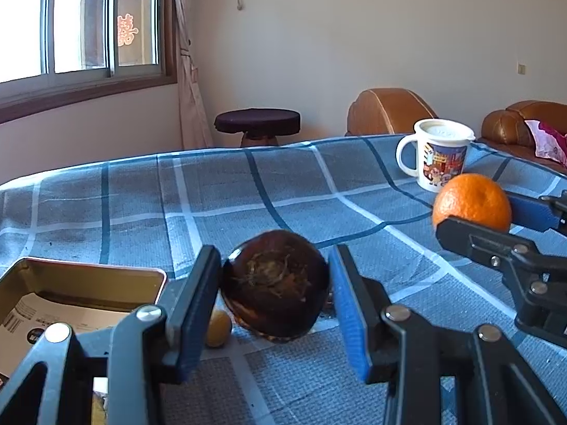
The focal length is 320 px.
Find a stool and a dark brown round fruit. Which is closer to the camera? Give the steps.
Stool: at (261, 125), depth ≈ 207.7 cm
Dark brown round fruit: at (275, 279), depth ≈ 10.9 cm
Compare the depths: 10.9 < 207.7
Answer: dark brown round fruit
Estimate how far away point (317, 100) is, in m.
2.517
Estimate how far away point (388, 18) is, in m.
2.203
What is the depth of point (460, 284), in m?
0.242
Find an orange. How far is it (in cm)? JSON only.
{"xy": [474, 198], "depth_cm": 14.1}
